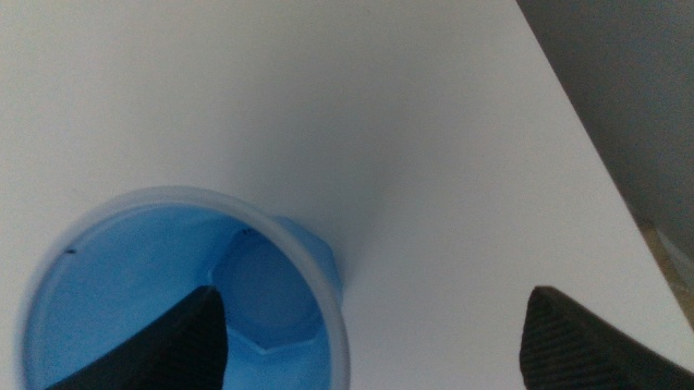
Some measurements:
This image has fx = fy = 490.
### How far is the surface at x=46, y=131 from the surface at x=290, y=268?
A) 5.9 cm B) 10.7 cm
B) 10.7 cm

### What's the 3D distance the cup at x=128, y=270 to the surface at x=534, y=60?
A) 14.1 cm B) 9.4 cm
A) 14.1 cm

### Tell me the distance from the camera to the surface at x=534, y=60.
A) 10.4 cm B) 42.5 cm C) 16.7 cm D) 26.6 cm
C) 16.7 cm

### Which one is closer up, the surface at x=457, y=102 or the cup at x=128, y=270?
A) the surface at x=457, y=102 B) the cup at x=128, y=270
B) the cup at x=128, y=270

